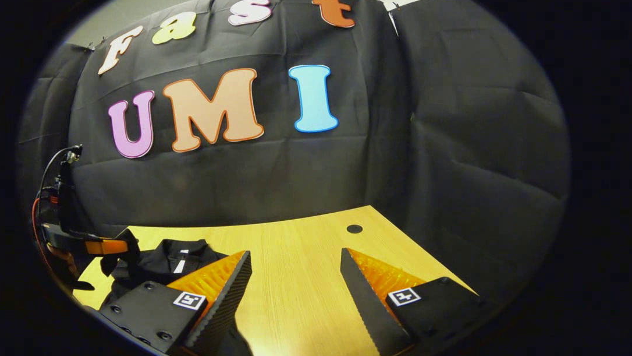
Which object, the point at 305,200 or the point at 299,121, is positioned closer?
the point at 299,121

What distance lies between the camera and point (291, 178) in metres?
0.71

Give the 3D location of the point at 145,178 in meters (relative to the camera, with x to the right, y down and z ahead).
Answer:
(-0.673, -0.005, 0.540)

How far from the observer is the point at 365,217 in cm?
67.8

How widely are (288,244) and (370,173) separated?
1.571 feet

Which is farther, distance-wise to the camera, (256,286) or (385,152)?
(385,152)

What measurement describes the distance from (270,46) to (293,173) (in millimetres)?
568

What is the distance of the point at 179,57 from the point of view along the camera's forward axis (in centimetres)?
45.2

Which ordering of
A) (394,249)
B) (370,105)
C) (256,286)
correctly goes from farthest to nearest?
1. (370,105)
2. (394,249)
3. (256,286)

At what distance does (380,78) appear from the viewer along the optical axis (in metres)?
0.68

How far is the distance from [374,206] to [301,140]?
480 mm

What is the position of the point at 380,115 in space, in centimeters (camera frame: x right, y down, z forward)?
(27.3, -29.3, 72.8)

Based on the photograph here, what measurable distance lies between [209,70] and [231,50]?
0.395 ft

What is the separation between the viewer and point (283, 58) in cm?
57.7

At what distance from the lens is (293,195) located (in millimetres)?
734

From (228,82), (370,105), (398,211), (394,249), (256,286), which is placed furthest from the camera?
(398,211)

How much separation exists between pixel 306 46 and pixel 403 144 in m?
0.62

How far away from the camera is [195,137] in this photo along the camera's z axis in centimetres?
57.1

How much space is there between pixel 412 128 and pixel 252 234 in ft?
2.75

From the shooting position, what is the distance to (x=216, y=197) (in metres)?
0.65

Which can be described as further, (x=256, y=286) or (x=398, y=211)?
(x=398, y=211)

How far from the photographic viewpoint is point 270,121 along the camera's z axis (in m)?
0.64

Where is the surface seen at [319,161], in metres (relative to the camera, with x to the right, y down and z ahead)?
(0.016, -0.071, 0.726)
